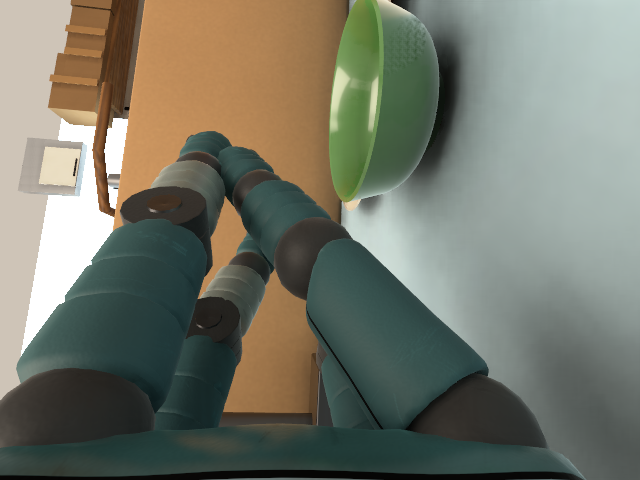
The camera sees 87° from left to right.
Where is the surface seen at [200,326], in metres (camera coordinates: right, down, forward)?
(-0.033, 0.024, 0.094)

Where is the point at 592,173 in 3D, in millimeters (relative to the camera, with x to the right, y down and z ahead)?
(63, -15, 78)

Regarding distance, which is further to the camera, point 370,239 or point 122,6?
point 122,6

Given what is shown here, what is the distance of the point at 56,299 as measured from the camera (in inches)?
111.28

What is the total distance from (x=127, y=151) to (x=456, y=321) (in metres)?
0.436

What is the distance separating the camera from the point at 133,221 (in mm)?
68

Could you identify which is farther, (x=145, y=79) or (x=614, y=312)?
(x=145, y=79)

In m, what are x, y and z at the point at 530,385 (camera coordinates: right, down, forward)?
(0.058, 0.040, 0.094)

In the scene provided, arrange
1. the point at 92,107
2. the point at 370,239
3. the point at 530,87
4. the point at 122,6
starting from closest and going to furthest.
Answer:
the point at 530,87 < the point at 370,239 < the point at 92,107 < the point at 122,6

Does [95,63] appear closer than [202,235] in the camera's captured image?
No

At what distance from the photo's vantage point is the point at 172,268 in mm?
61

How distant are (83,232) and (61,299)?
583 millimetres

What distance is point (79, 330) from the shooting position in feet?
0.152

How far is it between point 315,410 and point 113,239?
28.0 centimetres

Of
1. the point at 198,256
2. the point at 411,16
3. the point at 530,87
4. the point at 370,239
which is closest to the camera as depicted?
the point at 198,256

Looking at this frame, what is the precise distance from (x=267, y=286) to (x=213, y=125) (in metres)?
0.220

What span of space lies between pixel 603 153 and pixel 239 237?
0.383m

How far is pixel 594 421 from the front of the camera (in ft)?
0.243

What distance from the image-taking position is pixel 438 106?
15.8cm

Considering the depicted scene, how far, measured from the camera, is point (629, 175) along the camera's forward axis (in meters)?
0.070

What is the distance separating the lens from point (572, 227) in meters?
0.083

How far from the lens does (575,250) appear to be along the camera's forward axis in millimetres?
82

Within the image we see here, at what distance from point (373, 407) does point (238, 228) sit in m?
0.391
